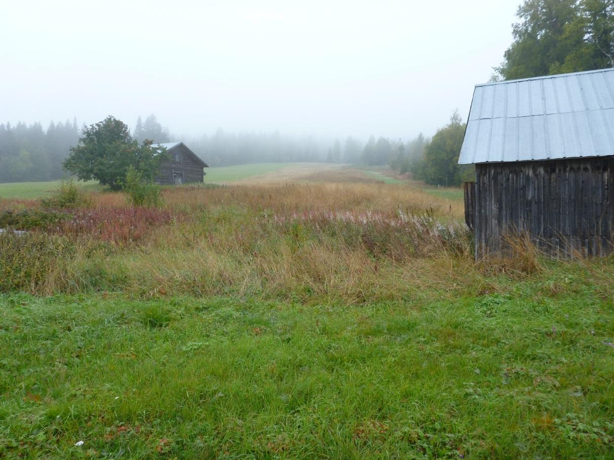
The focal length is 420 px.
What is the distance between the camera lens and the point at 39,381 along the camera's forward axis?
3822 mm

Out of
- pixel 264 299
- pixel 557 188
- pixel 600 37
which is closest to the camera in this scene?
pixel 264 299

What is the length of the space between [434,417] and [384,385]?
541mm

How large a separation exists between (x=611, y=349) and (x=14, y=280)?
322 inches

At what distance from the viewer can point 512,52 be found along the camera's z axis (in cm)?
3362

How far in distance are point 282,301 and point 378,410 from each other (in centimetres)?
304

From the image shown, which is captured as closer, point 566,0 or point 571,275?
point 571,275

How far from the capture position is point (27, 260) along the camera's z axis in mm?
7094

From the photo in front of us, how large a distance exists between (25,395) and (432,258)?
6637mm

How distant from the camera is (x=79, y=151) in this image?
33.9 metres

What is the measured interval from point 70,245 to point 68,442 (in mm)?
6560

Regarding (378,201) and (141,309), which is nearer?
(141,309)

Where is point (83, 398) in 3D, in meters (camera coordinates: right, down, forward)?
(-1.86, 1.40, 3.46)

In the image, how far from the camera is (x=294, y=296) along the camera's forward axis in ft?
20.8

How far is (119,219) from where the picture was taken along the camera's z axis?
12.0 m

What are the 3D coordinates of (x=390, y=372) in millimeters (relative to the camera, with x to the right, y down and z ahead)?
(778, 1321, 3859)

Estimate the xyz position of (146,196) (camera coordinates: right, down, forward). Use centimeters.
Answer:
(-677, -141, 1756)

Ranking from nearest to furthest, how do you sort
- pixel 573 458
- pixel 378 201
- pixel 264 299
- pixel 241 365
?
pixel 573 458
pixel 241 365
pixel 264 299
pixel 378 201

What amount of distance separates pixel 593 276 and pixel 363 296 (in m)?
3.49

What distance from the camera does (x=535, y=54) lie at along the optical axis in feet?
105

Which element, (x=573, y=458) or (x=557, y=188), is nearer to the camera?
(x=573, y=458)

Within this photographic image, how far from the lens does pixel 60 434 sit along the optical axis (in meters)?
3.08

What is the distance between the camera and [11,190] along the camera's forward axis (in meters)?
38.0
